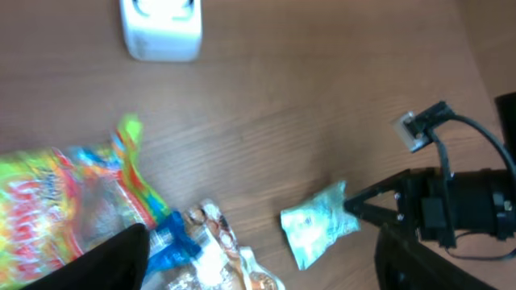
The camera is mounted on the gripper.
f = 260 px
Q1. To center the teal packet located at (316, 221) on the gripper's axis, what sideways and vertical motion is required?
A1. 8.3 centimeters right, 19.2 centimeters down

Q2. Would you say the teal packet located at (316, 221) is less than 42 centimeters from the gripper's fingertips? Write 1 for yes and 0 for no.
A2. 1

